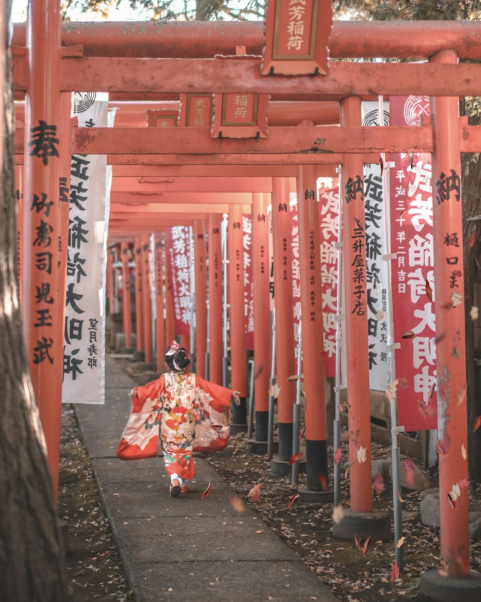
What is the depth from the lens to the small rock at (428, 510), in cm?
673.8
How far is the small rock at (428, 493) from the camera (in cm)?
735.2
